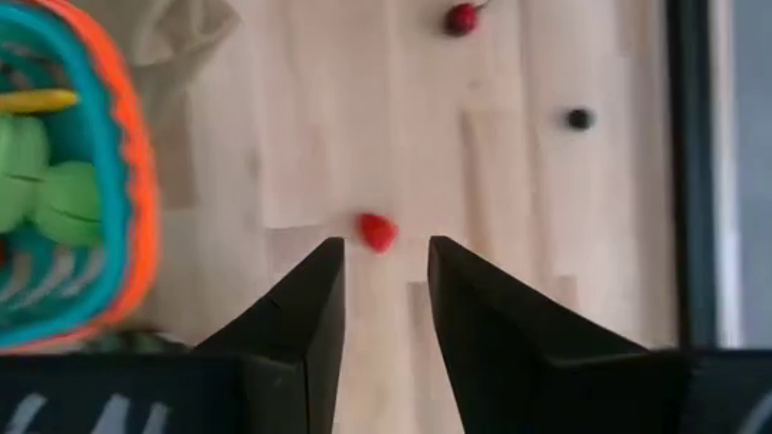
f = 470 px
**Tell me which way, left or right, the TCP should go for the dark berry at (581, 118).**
right

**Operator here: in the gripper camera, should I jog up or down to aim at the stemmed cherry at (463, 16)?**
up

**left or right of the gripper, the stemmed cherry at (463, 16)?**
right

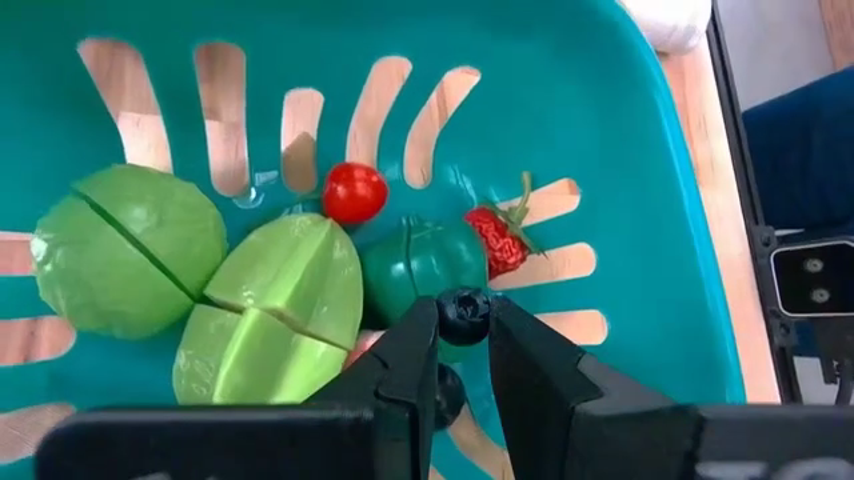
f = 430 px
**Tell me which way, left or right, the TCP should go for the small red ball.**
left

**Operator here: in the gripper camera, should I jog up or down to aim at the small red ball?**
up

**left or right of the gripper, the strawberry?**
right

